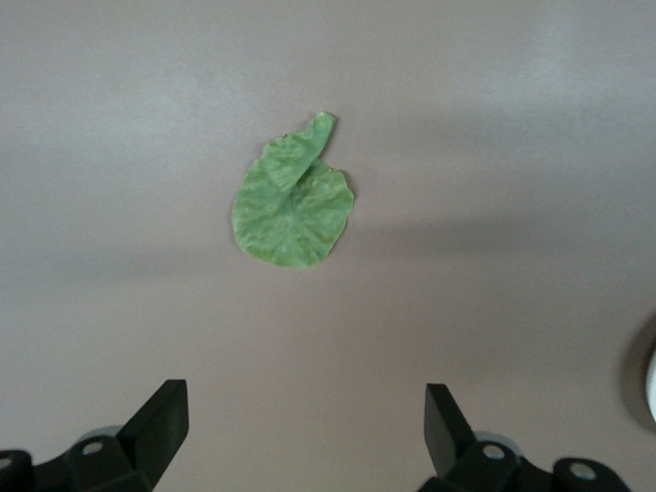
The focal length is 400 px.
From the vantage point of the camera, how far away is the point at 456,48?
1.131 feet

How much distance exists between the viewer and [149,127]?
0.365 m

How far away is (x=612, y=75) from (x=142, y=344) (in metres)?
0.520

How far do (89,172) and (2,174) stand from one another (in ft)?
0.265

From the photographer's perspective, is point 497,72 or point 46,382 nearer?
point 497,72

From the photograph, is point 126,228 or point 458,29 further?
point 126,228

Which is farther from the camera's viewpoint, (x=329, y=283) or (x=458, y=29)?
(x=329, y=283)

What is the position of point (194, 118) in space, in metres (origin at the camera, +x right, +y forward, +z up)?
(-0.120, 0.363, 0.114)

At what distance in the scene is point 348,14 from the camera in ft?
1.110

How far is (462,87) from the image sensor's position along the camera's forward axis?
35.3 cm

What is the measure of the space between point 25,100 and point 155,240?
0.163 metres

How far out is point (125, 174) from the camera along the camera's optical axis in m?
0.377

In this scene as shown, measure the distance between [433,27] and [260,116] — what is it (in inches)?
6.54

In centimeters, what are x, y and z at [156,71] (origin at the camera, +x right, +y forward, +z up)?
(-14.9, 35.2, 15.2)

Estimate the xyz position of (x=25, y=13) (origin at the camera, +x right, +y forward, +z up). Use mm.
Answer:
(-252, 340, 194)

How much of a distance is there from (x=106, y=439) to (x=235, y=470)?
0.424 m

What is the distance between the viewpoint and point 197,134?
367 millimetres

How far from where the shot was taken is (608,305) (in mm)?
410

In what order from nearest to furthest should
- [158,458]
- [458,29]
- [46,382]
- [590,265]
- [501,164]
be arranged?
1. [158,458]
2. [458,29]
3. [501,164]
4. [590,265]
5. [46,382]

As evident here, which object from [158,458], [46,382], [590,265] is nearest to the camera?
[158,458]

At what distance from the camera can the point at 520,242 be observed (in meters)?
0.392

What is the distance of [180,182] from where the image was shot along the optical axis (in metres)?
0.379

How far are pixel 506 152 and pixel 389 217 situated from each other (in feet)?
0.398
